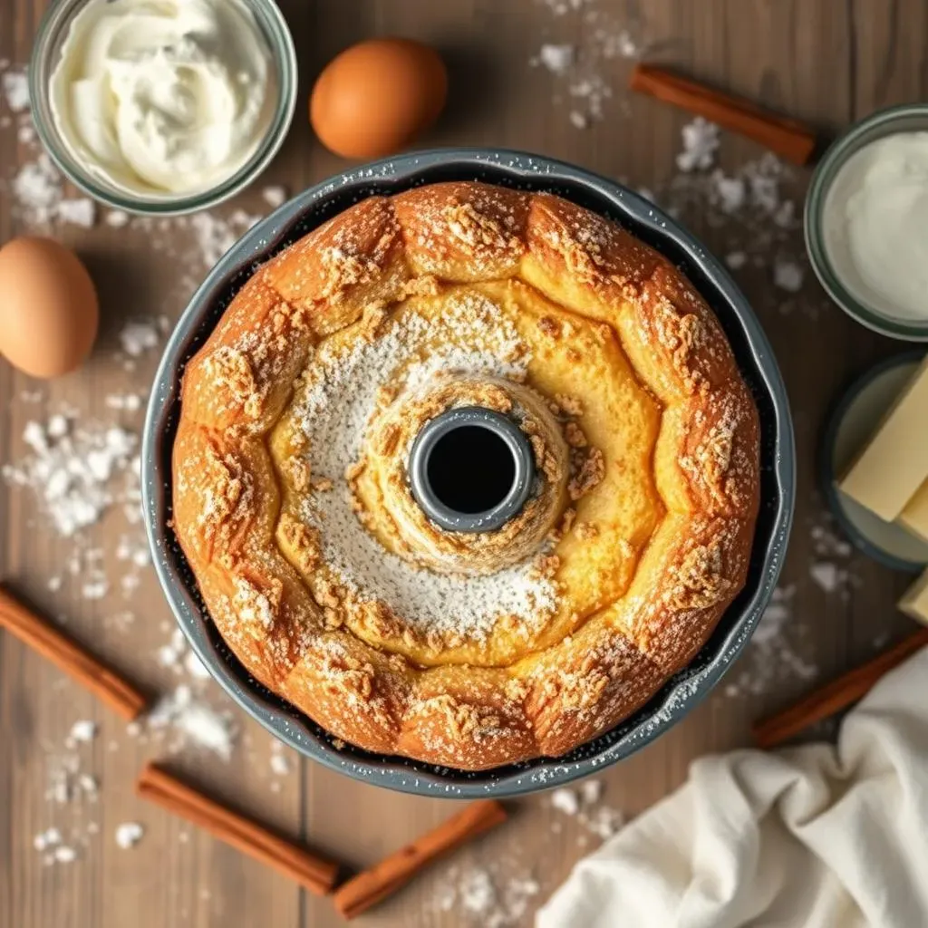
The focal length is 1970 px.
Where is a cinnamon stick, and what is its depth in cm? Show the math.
Position in the image: (237, 830)
Endpoints: (140, 775), (334, 884)
Size in the image = √((334 - 140)² + (884 - 775)²) = 223 px
Actual size ≈ 9.3 cm
Depth = focal length · actual size / size in the image = 1970 · 9.3 / 223 = 82.2 cm
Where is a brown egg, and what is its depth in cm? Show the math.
Position in the image: (378, 97)
Endpoints: (316, 130), (442, 63)
Size in the image = √((442 - 316)² + (130 - 63)²) = 143 px
Actual size ≈ 5.6 cm
Depth = focal length · actual size / size in the image = 1970 · 5.6 / 143 = 77.1 cm
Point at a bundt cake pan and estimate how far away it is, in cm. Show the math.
Position in the image: (602, 205)
Endpoints: (151, 400), (787, 526)
Size in the image = √((787 - 151)² + (526 - 400)²) = 648 px
Actual size ≈ 22.8 cm
Depth = focal length · actual size / size in the image = 1970 · 22.8 / 648 = 69.3 cm
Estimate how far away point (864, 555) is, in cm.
81.9
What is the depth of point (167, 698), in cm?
82.7
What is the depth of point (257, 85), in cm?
78.8
